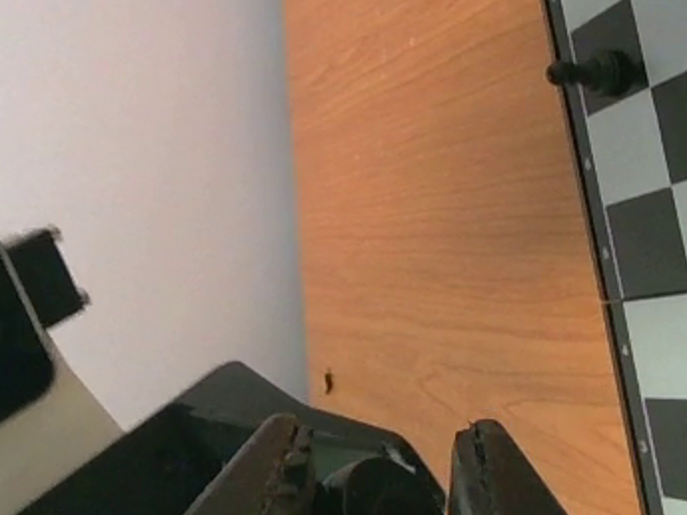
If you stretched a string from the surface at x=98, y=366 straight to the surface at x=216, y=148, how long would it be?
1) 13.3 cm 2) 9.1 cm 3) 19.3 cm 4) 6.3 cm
3)
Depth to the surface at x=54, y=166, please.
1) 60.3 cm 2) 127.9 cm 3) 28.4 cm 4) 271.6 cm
1)
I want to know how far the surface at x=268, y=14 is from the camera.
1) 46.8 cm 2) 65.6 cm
2)
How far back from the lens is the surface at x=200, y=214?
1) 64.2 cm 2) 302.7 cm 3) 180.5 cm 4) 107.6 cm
1)
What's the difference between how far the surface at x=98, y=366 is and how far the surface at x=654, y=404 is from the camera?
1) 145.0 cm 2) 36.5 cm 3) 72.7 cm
2)
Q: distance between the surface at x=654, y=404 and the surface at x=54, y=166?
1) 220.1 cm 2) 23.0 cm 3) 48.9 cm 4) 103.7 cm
3)
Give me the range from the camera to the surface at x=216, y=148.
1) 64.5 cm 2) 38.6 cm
1)
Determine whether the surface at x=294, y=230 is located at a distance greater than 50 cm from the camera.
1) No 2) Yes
2)
